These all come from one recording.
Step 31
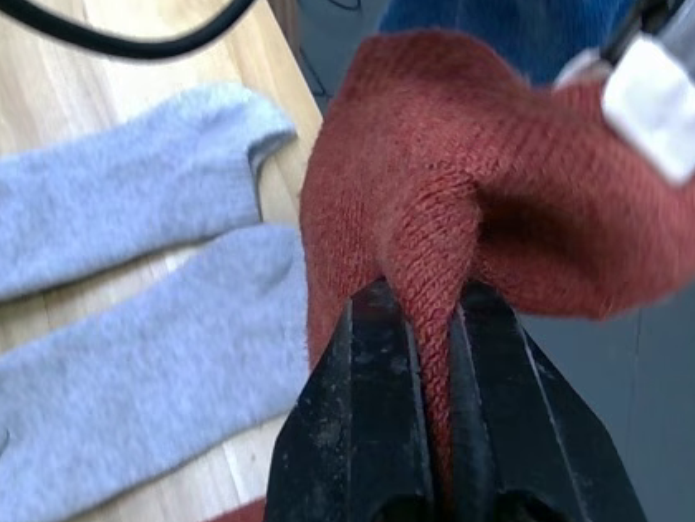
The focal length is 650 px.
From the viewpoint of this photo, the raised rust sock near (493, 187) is three inches away.
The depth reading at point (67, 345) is eleven inches.
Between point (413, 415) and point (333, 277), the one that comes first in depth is point (413, 415).
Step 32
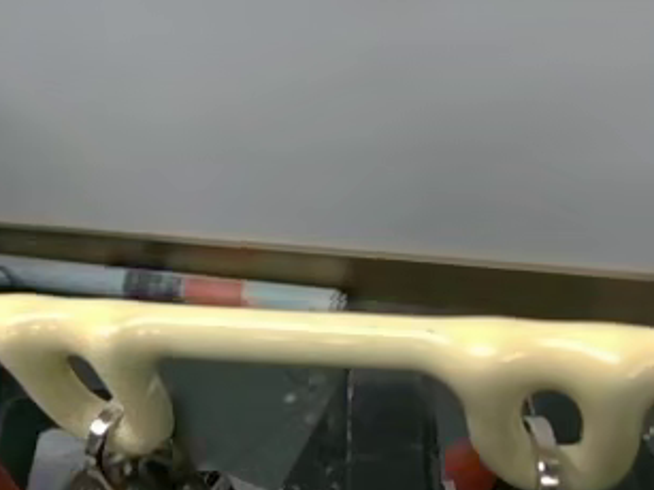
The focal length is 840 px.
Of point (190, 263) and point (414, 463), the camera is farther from point (190, 263).
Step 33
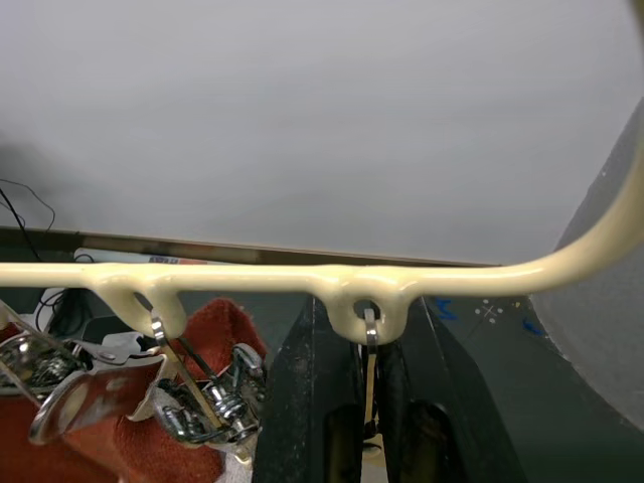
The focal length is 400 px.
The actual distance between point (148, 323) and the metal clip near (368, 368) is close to two inches.
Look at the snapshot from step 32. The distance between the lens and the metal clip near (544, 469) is three inches.
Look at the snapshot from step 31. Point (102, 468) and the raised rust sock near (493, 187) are nine inches apart.
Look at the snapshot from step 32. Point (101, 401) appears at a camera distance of three inches.
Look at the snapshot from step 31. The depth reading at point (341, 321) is three inches.
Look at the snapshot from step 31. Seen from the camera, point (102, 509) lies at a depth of eleven inches.
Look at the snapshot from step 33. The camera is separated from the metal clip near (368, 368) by three inches.
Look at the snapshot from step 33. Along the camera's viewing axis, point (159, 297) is three inches out.
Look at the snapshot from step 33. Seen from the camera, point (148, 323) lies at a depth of three inches.
